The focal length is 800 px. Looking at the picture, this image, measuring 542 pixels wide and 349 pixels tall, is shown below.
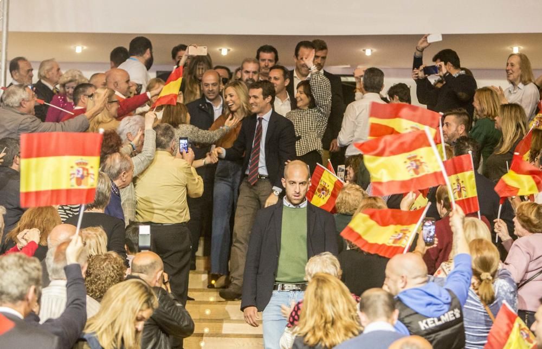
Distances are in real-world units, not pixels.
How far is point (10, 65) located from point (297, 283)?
6026 millimetres

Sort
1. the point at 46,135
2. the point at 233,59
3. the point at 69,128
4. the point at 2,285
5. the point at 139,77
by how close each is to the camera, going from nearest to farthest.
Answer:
the point at 2,285 → the point at 46,135 → the point at 69,128 → the point at 139,77 → the point at 233,59

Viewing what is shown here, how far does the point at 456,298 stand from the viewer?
16.4 feet

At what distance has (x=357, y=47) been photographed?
1265cm

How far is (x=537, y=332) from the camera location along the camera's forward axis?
14.6ft

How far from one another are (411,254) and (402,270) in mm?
157

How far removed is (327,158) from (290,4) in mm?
2421

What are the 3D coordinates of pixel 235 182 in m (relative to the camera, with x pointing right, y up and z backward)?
(-0.43, -0.10, -9.63)

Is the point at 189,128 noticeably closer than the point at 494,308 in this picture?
No

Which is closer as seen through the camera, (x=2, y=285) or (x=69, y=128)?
(x=2, y=285)

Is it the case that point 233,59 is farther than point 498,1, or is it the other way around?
point 233,59

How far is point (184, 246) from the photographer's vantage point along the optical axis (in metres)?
8.00

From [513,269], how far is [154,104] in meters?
4.42

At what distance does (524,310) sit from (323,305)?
271 centimetres

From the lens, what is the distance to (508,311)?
209 inches

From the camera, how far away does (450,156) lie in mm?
8320

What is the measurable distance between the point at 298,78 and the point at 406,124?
17.8ft

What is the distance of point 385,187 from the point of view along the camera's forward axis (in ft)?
18.5

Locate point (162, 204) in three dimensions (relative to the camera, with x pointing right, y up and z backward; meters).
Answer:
(-1.10, -0.30, -8.09)

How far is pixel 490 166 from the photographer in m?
9.34

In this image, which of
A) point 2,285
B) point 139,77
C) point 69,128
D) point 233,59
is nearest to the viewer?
point 2,285

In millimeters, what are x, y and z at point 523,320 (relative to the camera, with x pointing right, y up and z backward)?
(2186, -1265, -6945)

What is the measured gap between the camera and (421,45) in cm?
1121
